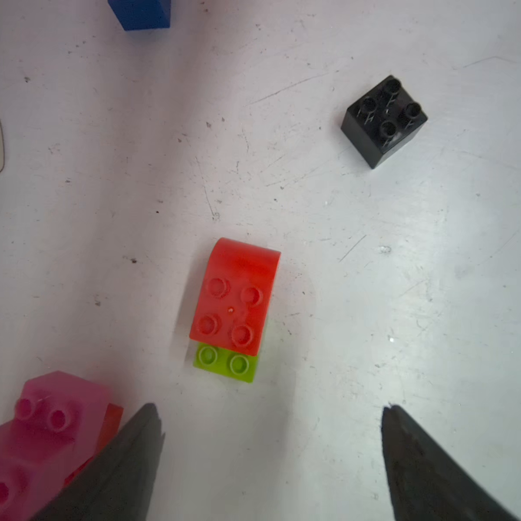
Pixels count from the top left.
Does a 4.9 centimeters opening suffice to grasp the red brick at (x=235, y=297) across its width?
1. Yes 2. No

1

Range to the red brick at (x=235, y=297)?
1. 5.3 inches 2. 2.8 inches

1

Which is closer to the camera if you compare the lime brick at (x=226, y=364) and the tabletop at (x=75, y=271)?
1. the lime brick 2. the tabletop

1

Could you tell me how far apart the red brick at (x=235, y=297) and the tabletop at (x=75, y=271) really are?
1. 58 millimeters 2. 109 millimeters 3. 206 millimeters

2

